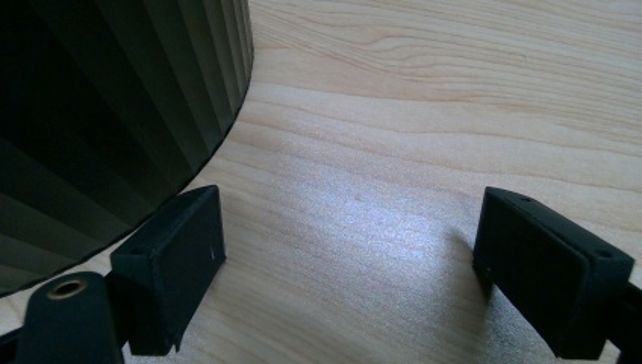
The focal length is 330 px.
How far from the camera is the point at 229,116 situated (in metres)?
0.120

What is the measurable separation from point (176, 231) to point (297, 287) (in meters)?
0.045

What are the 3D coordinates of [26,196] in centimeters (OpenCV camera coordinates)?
(-6.3, 0.3, 7.0)

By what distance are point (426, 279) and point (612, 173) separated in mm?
81

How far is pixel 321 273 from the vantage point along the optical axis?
0.325 feet

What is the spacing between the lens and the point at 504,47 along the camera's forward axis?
5.79 inches

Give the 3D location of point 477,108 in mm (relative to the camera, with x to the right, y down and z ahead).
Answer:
(62, -29, 130)

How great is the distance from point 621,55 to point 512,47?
0.047 metres

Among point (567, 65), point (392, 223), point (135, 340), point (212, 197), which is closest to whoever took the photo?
point (135, 340)

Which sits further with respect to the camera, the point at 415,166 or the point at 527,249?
the point at 415,166

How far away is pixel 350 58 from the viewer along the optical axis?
0.143 m

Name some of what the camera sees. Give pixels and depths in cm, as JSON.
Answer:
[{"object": "ribbed bin wall", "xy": [114, 106], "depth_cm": 7.2}]

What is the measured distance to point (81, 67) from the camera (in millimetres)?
62

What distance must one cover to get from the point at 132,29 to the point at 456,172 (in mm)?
103

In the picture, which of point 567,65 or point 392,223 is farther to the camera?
point 567,65

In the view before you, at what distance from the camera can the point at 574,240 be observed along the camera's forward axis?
2.45 inches

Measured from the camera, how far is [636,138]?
123mm

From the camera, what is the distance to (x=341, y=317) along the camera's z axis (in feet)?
0.305
